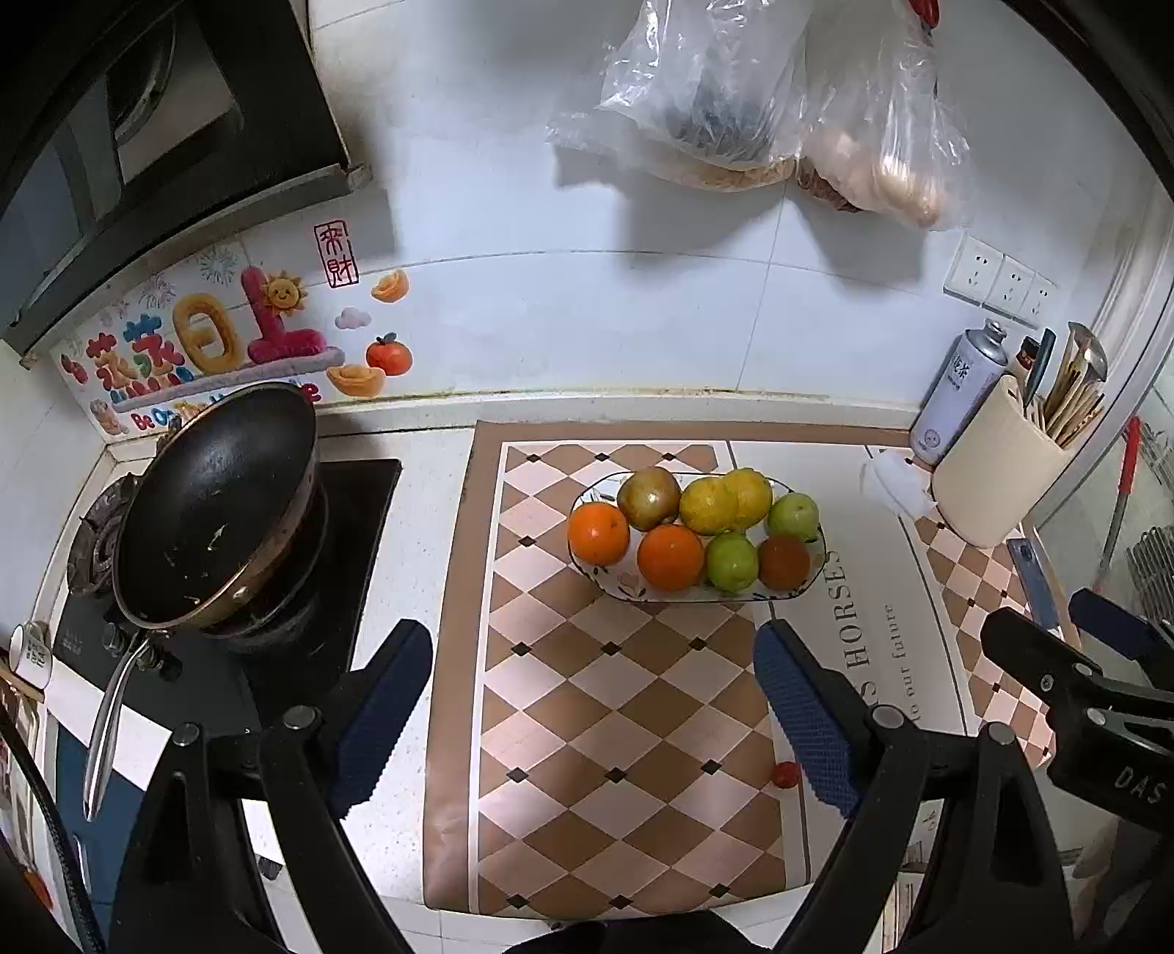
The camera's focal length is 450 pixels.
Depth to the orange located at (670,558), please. Looks like 0.404 m.
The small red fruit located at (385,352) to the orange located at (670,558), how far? About 0.413 m apart.
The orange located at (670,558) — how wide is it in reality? Around 0.062 m across.
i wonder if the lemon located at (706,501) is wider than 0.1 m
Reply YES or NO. NO
